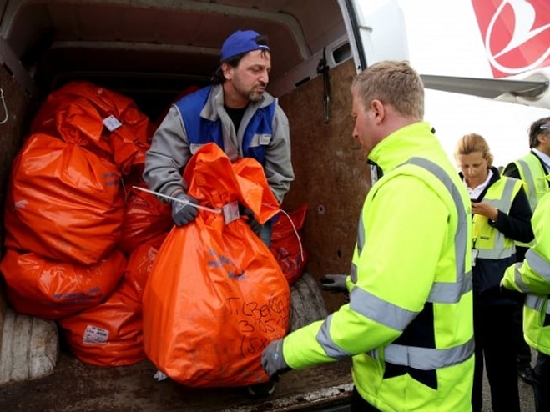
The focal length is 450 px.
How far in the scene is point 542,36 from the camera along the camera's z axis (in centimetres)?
522

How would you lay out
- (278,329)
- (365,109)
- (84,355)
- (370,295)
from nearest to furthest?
(370,295) < (365,109) < (278,329) < (84,355)

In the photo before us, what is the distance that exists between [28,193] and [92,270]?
48cm

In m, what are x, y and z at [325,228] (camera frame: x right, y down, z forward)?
(0.30, 0.13, 2.67)

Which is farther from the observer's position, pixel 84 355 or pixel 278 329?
pixel 84 355

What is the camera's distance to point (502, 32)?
586 centimetres

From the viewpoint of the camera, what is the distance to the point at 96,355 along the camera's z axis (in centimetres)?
221

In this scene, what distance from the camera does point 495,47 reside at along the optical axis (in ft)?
19.6

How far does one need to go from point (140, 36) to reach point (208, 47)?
46 centimetres

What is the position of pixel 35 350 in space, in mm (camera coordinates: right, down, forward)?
(-1130, 683, 2090)

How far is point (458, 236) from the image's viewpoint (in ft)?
3.92

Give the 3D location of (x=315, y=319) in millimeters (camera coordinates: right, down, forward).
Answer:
(239, 662, 2615)

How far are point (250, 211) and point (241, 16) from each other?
1351 millimetres

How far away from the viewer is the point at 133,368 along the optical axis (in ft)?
7.19

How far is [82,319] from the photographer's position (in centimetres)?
225

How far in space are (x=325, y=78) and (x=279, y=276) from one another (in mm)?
1254

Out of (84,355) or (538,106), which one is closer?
(84,355)

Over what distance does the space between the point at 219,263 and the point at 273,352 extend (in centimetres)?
57

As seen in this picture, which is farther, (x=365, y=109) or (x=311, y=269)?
(x=311, y=269)

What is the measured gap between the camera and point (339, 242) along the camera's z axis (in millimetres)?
2535

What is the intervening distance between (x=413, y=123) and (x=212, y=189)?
99cm

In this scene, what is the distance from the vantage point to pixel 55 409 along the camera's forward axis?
1776 mm

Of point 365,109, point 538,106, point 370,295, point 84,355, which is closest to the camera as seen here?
point 370,295
